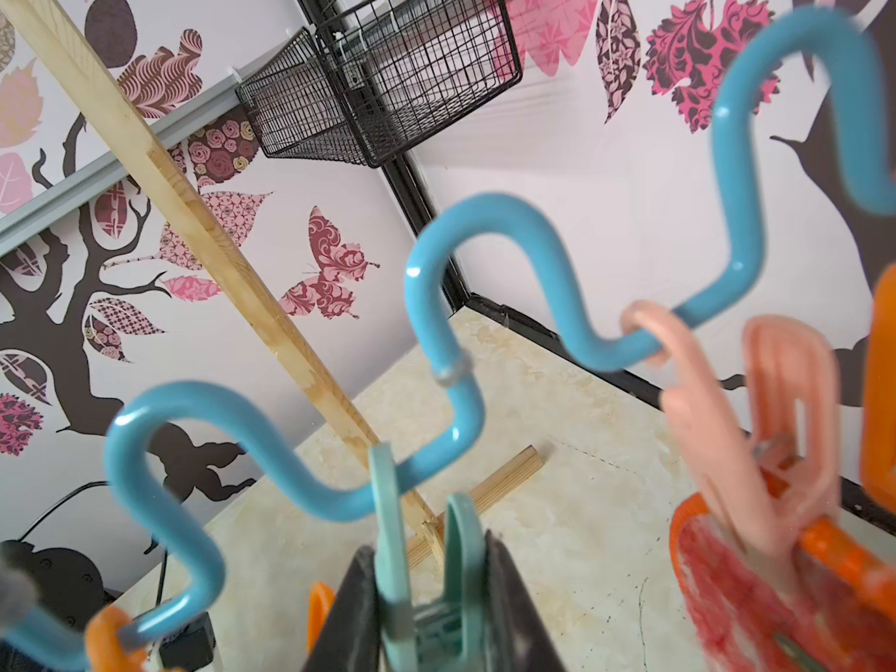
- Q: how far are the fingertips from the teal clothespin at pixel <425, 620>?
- approximately 9 millimetres
